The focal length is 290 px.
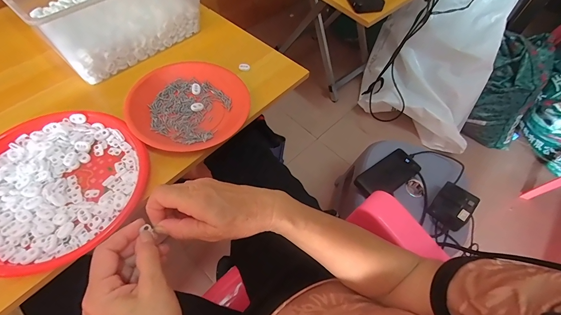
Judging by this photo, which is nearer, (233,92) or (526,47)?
(233,92)

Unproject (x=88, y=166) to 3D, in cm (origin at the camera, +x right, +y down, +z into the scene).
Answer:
(-28.2, 1.3, 42.3)

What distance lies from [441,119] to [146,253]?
0.969 meters

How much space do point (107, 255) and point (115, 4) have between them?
0.537 m

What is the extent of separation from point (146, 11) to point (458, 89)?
0.950 m

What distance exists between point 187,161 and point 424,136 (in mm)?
923

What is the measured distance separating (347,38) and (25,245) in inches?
54.70

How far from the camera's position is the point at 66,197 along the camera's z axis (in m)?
0.390

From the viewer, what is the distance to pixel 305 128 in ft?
3.640

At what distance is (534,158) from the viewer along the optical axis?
1032 millimetres

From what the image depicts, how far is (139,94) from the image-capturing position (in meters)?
0.468

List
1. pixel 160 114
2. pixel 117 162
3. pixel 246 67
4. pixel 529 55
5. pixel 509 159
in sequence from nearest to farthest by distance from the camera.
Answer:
pixel 117 162 < pixel 160 114 < pixel 246 67 < pixel 529 55 < pixel 509 159

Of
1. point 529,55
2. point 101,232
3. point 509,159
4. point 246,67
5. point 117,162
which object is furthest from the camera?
point 509,159

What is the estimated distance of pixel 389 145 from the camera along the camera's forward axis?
71.3 cm

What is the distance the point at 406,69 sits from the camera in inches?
41.07

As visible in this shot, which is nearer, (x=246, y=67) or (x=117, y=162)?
(x=117, y=162)

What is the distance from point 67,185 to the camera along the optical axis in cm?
40.2

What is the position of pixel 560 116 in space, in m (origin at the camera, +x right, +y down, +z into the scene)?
(0.876, -0.127, 0.900)

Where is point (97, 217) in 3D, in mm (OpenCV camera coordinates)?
(-243, 80, 382)

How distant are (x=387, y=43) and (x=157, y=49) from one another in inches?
35.15

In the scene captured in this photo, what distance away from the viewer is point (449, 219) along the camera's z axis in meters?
0.599

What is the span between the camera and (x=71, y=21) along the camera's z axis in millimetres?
547

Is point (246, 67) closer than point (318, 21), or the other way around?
point (246, 67)
